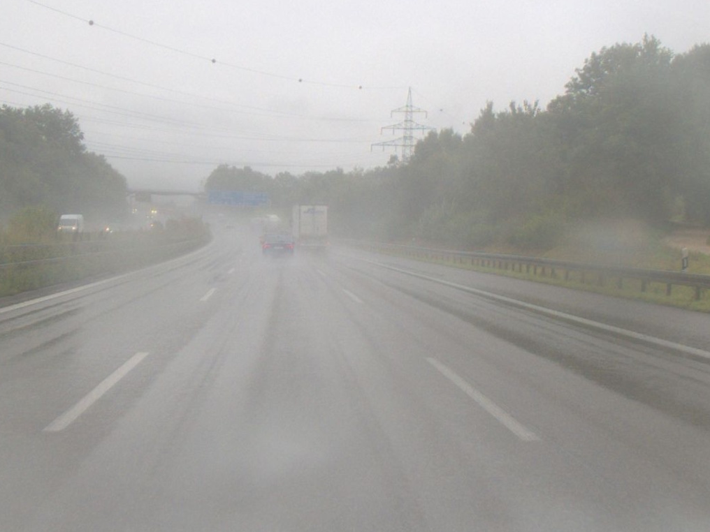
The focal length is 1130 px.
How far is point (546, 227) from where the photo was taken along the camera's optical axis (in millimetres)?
61375

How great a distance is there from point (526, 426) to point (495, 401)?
162 cm

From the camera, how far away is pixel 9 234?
108 feet

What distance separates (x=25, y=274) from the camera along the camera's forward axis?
28.6 m

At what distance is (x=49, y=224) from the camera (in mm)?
40896

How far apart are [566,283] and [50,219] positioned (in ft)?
62.5

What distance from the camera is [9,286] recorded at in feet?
86.0

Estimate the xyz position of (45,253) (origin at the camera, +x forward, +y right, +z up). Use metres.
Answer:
(32.47, -8.99, 0.35)

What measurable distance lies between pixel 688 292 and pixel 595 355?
33.7 feet

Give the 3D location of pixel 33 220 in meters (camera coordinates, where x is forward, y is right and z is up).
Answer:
(40.32, -11.60, 1.57)

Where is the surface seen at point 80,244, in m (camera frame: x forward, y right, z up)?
(38.69, -9.50, 0.72)

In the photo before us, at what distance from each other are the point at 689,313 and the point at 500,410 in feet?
61.1

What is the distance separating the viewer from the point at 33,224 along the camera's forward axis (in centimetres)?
4029

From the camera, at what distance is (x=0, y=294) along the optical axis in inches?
995

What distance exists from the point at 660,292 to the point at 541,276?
34.3 feet

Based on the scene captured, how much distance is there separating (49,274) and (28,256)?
1052mm

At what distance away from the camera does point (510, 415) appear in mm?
10061

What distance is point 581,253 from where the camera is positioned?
3761 centimetres
